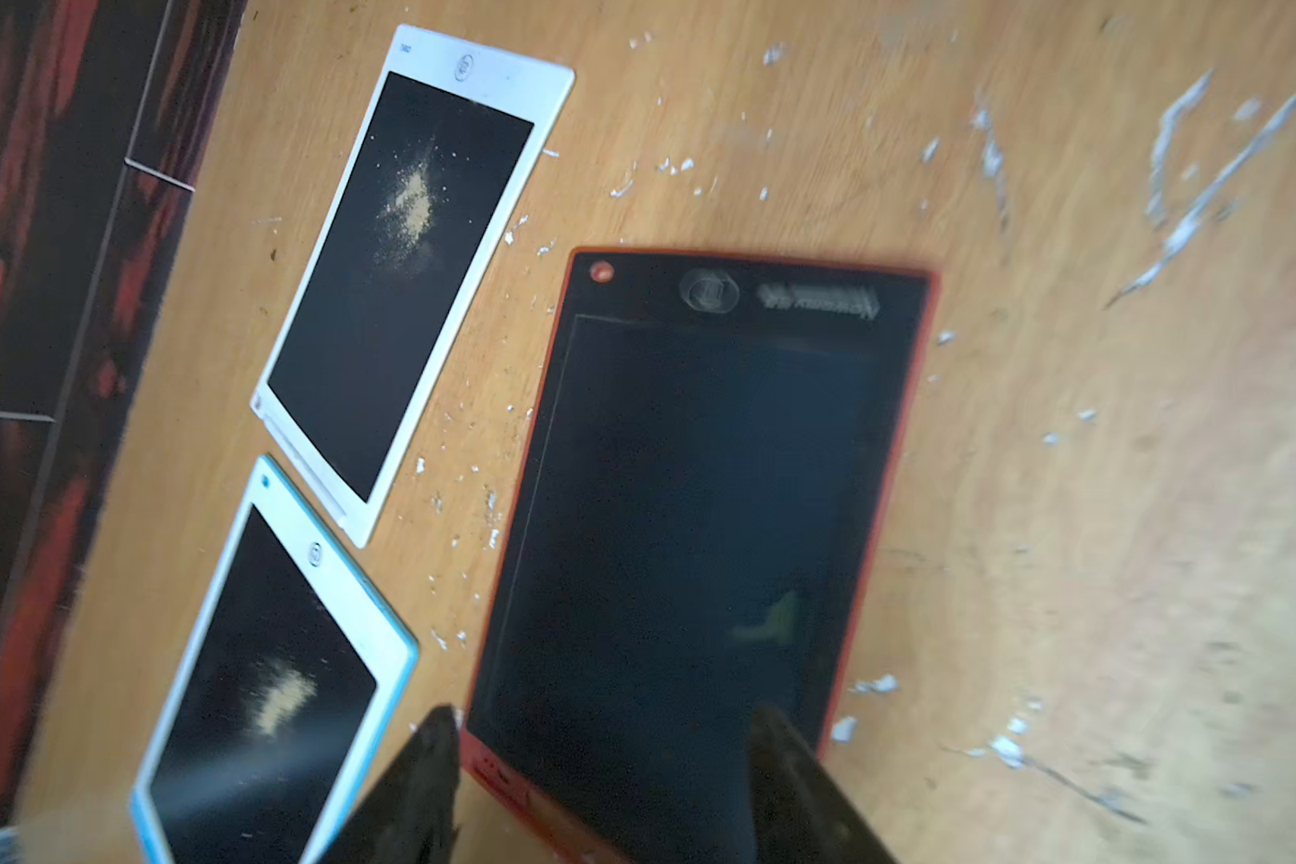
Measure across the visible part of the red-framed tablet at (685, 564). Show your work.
Actual size ≈ 13.3 cm
Opposite edges: (511, 521), (856, 606)
Size in pixels = √((856 − 511)² + (606 − 521)²) = 355 px
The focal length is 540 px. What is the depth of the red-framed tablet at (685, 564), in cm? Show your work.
Distance = focal length × actual size / size in pixels = 540 × 13.3 / 355 = 20.2 cm
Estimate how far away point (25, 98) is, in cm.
40.0
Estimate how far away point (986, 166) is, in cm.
15.8
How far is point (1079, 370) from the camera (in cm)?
14.4
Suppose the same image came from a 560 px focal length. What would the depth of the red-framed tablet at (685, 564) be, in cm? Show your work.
Distance = focal length × actual size / size in pixels = 560 × 13.3 / 355 = 21.0 cm
